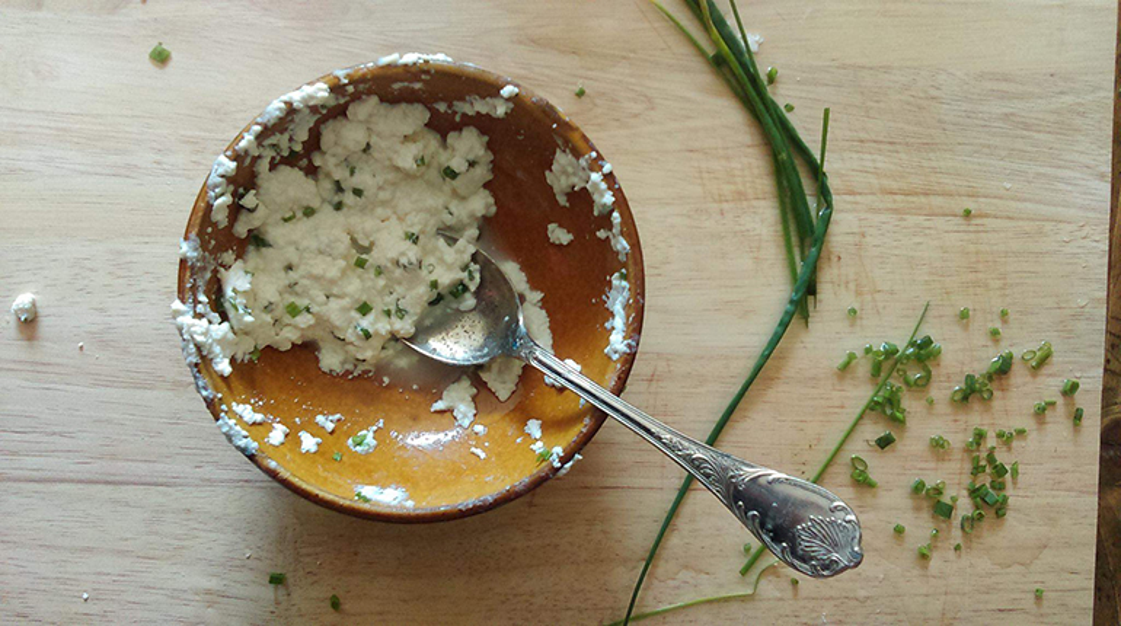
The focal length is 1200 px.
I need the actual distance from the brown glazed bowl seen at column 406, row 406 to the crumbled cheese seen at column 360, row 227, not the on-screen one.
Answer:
about 54 millimeters
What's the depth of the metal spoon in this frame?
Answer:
about 309 millimeters
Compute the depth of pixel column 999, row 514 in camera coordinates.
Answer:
about 368 millimeters
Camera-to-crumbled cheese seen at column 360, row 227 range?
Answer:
about 345 millimeters
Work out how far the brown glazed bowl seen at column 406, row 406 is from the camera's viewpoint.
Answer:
about 354 millimeters
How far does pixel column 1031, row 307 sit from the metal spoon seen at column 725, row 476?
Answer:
about 129 millimeters
